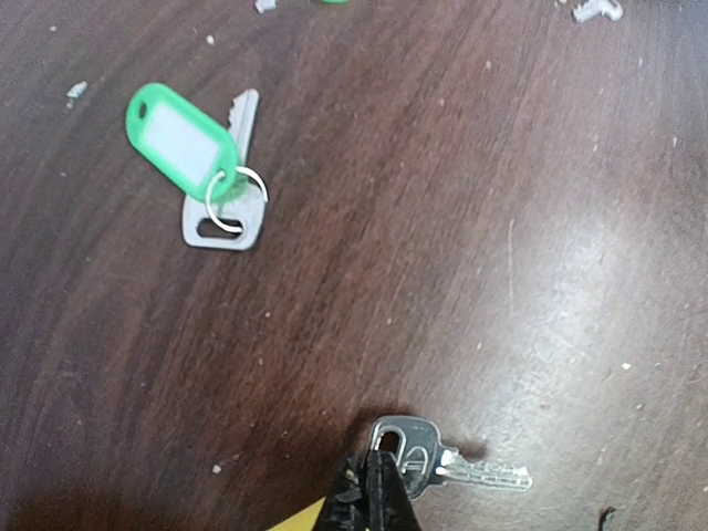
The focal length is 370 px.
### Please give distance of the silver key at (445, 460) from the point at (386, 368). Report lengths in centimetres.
3.6 centimeters

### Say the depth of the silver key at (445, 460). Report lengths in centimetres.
10.5 centimeters

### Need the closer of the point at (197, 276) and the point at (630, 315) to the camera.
the point at (197, 276)

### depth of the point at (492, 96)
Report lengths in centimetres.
12.1 centimeters

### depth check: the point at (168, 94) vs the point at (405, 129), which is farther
the point at (405, 129)

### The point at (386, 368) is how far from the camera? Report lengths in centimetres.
10.7 centimeters

